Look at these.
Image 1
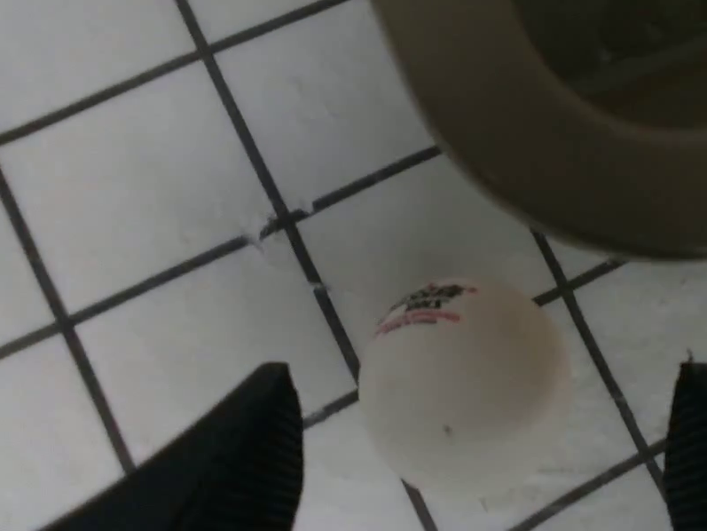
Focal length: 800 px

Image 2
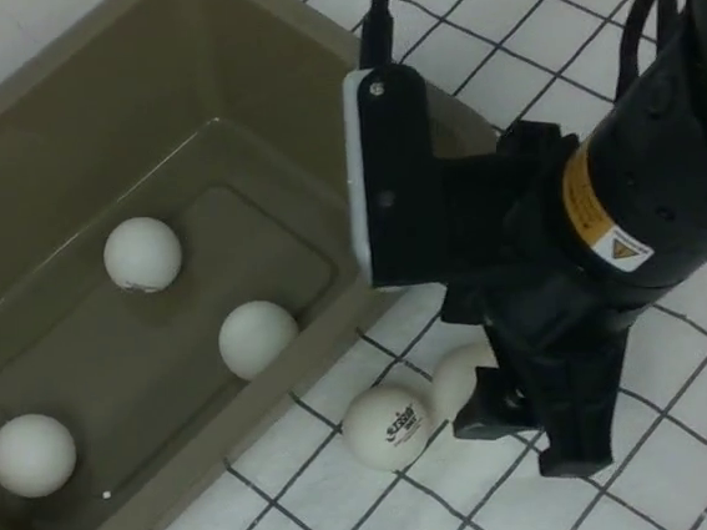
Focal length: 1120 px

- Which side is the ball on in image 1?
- Right.
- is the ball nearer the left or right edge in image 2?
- Left.
